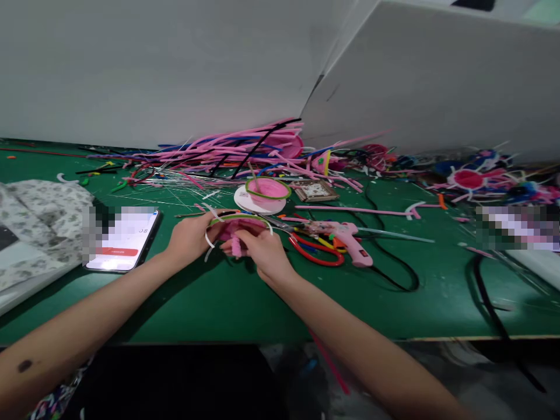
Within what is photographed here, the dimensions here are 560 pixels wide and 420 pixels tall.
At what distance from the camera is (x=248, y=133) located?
1.638 feet

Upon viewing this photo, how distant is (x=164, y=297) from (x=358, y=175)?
684mm

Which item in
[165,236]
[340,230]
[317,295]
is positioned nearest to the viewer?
[317,295]

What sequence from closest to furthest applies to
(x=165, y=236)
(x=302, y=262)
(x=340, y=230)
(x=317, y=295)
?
(x=317, y=295)
(x=165, y=236)
(x=302, y=262)
(x=340, y=230)

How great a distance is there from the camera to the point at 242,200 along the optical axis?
0.405 m

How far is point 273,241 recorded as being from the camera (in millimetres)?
266

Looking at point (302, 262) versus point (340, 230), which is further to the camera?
point (340, 230)

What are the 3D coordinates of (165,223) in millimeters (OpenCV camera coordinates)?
(-218, 35, 306)

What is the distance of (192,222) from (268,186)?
243 millimetres

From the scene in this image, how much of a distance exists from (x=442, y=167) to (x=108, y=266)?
103.7 cm

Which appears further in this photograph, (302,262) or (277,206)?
(277,206)

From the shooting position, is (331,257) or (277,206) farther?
(277,206)

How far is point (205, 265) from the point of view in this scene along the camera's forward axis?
272 mm

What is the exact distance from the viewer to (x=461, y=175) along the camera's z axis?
75.5 centimetres

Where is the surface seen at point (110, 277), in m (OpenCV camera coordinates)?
(-0.243, 0.133, 0.206)

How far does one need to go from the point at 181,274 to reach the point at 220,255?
0.240 feet

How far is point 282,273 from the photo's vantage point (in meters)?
0.238

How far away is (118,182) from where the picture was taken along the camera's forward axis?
33.6 cm

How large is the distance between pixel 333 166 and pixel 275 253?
0.519 m

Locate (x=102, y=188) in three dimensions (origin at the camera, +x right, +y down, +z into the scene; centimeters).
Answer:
(-38.8, -6.4, 31.0)

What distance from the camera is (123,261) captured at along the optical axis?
219 mm

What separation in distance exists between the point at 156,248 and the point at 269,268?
19.4 cm

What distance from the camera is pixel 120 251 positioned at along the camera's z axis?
0.748ft
